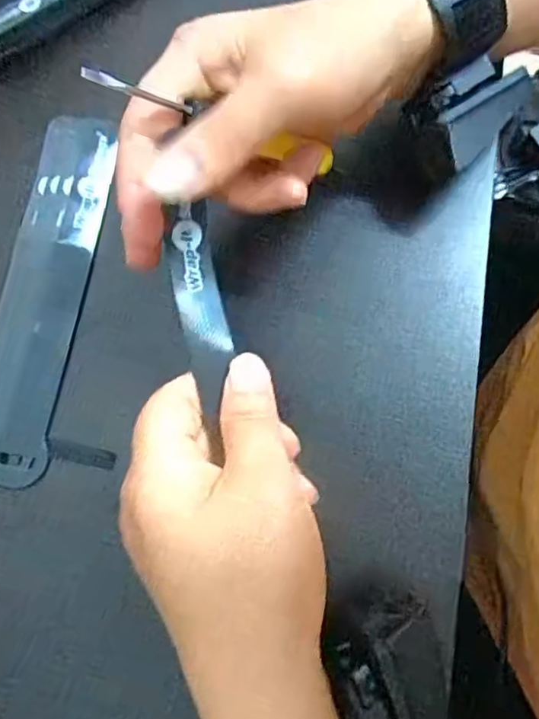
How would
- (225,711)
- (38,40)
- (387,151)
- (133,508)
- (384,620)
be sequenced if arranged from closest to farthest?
(225,711)
(133,508)
(384,620)
(387,151)
(38,40)

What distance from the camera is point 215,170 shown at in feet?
0.717

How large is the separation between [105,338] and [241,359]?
104mm

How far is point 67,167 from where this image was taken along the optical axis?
1.104ft

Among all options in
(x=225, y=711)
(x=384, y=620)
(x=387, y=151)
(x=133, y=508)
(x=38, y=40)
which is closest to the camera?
(x=225, y=711)

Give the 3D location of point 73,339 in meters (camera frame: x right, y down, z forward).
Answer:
(-0.104, -0.012, 0.326)

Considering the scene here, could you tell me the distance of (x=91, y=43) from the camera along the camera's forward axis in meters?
0.364

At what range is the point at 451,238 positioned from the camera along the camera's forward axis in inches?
12.88

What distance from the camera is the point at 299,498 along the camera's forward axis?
0.217m

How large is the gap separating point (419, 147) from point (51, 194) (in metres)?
0.203

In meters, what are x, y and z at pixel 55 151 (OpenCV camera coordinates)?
(-0.121, -0.119, 0.341)

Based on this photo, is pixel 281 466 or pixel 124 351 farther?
pixel 124 351

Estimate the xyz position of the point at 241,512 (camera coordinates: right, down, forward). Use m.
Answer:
(-0.009, 0.052, 0.209)

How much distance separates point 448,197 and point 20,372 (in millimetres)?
247

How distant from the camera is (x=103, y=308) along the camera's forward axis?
0.329 meters

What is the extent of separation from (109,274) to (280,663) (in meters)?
0.215

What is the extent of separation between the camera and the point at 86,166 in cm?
33.5

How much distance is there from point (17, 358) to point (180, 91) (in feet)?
0.558

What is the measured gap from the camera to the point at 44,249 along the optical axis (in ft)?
1.082

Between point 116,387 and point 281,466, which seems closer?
point 281,466

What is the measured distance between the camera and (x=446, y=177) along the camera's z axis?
12.30 inches

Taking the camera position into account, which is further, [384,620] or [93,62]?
[93,62]

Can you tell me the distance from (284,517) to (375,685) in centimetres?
7.6
